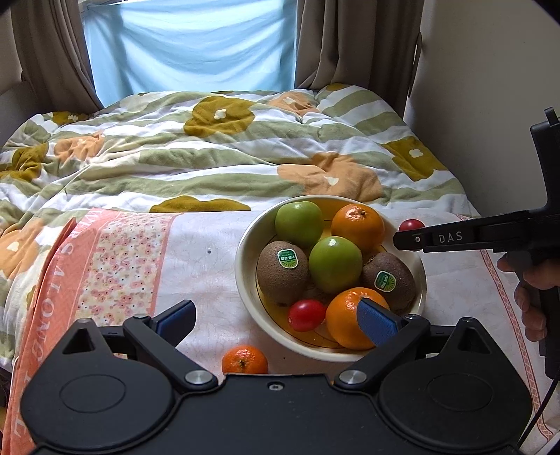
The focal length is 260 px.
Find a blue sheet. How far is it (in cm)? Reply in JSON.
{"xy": [148, 44], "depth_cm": 98.1}
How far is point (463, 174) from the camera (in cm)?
86.6
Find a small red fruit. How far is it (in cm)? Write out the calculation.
Location: (306, 315)
Edges: (306, 299), (306, 331)
Apparent size = 331 - 299 = 32 px
Physical size ≈ 2.9 cm
Distance from the camera = focal length * physical size / apparent size = 260 * 2.9 / 32 = 23.6 cm
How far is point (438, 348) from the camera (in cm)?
8.4
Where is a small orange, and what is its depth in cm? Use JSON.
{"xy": [247, 359], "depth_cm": 19.8}
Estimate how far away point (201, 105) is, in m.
0.873
